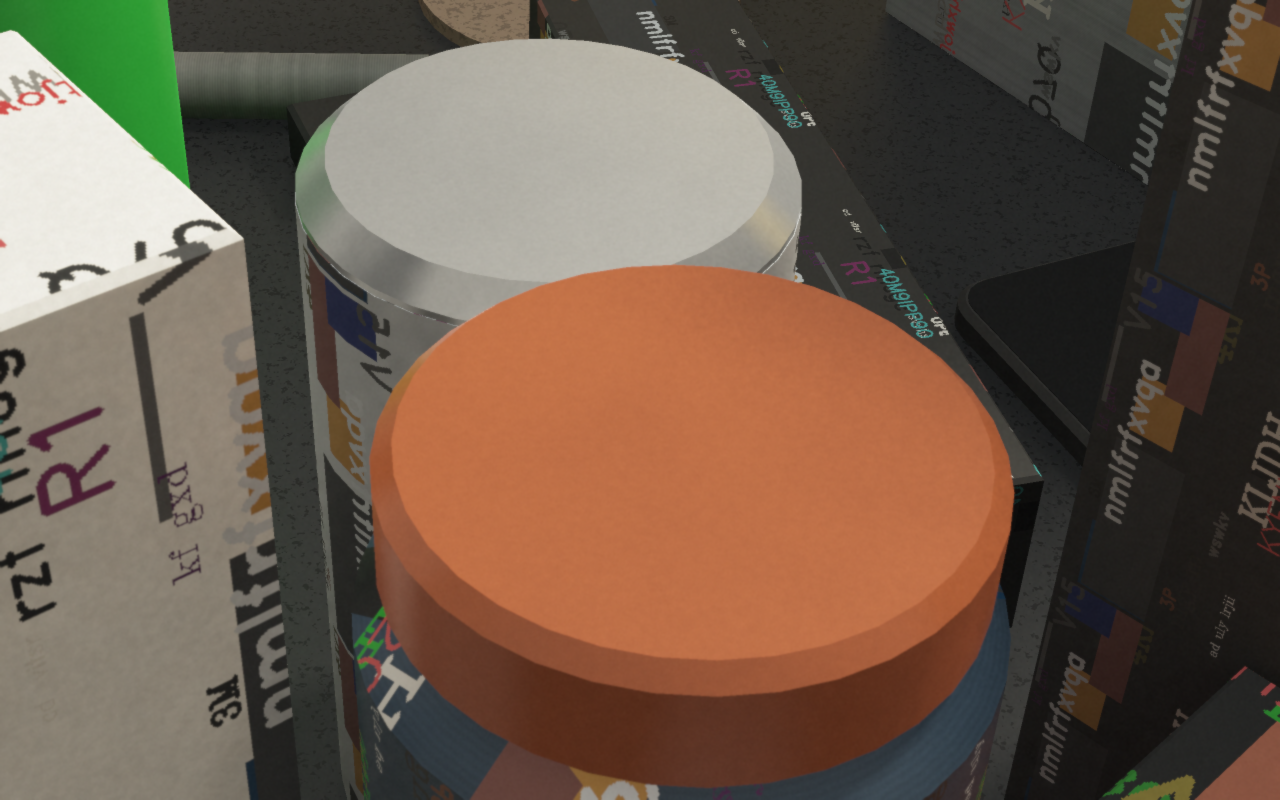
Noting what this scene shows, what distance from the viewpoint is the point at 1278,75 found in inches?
8.84

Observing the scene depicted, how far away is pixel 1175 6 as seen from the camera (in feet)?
1.506

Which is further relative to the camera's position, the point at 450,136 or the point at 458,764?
the point at 450,136

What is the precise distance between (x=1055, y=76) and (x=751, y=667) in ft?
1.202

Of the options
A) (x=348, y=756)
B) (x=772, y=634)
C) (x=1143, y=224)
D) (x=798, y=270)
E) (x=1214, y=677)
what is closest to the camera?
(x=772, y=634)

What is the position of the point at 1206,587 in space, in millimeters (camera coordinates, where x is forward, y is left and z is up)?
(266, -74, -25)

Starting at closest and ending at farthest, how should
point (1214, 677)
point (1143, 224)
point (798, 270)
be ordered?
1. point (1143, 224)
2. point (1214, 677)
3. point (798, 270)

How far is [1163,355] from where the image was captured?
254 mm

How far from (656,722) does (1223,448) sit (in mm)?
118

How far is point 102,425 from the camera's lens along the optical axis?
148 mm

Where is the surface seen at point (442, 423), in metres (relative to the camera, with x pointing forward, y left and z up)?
(0.181, 0.018, -0.002)

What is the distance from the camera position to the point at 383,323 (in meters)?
0.247

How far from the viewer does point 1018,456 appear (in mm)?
350

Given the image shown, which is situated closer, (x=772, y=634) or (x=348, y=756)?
(x=772, y=634)

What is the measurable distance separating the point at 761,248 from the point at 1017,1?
0.898 ft

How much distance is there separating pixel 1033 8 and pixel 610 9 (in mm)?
108

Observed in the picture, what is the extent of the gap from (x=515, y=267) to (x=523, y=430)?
6.5 cm

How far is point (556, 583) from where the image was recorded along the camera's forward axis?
0.166m

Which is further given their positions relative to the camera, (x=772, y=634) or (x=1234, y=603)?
(x=1234, y=603)

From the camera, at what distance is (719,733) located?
162 millimetres

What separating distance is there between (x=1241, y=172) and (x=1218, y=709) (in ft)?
0.230

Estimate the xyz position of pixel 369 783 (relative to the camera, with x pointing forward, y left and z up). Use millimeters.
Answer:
(194, 26, -36)

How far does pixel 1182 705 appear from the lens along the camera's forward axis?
279mm
